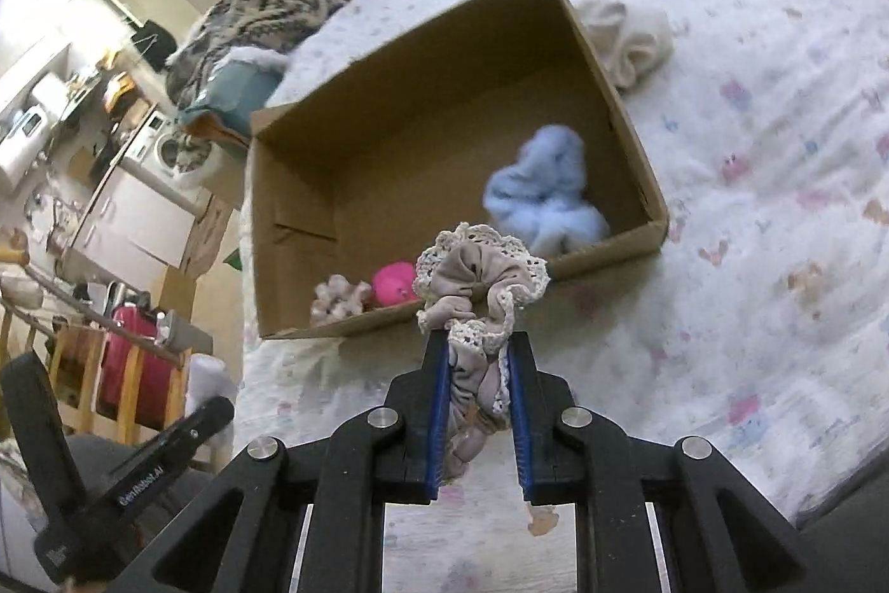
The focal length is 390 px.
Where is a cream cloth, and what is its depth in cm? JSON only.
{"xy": [628, 40], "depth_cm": 27.8}
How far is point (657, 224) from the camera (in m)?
0.16
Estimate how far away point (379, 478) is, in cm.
6.4
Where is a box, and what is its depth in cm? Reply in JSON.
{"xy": [615, 102], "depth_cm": 17.9}
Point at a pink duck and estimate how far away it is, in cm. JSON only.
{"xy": [392, 281], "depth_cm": 29.4}
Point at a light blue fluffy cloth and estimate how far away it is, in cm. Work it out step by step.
Position in the image: (546, 191)
Edge pixels: (486, 210), (585, 180)
Size in pixels = sqrt((585 - 486)**2 + (210 - 180)**2) = 103 px
Actual size ~ 6.7 cm
Depth = focal length * actual size / size in pixels = 390 * 6.7 / 103 = 25.4 cm
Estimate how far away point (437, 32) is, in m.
0.25
